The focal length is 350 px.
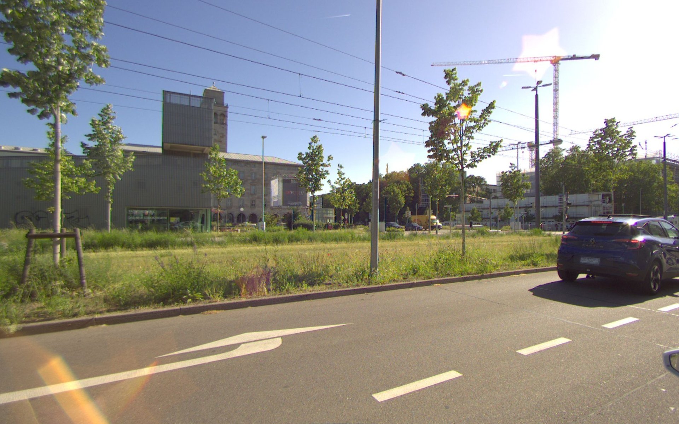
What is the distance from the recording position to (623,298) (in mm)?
6569

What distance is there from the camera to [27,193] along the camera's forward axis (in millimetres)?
28758

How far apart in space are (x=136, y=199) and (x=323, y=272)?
30.8 metres

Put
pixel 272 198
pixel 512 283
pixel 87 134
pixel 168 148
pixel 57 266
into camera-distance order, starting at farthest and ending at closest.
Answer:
pixel 272 198 → pixel 168 148 → pixel 87 134 → pixel 512 283 → pixel 57 266

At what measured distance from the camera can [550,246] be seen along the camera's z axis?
26.0ft

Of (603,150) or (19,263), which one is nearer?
(19,263)

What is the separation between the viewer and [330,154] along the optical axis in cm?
2035

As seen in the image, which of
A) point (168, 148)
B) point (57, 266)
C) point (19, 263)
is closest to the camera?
point (19, 263)

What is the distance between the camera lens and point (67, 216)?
29.9 m

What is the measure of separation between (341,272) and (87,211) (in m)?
32.0

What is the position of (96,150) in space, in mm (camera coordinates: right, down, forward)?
(-10291, -2567, 14585)

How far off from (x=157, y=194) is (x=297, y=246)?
25131mm

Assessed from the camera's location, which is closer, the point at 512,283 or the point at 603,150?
the point at 512,283

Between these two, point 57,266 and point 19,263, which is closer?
point 19,263

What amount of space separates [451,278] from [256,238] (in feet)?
36.2

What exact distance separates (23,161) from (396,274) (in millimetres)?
34826

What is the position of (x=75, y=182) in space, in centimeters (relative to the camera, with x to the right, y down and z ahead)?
(-1997, -230, 2608)

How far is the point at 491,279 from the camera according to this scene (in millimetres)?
8056

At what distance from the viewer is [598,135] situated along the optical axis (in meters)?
16.1

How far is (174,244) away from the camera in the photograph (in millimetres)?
14318

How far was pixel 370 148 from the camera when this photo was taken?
25.4ft

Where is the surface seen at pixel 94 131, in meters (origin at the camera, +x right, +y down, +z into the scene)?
(-10.37, -3.35, 14.56)

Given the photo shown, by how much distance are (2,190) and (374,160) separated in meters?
34.7
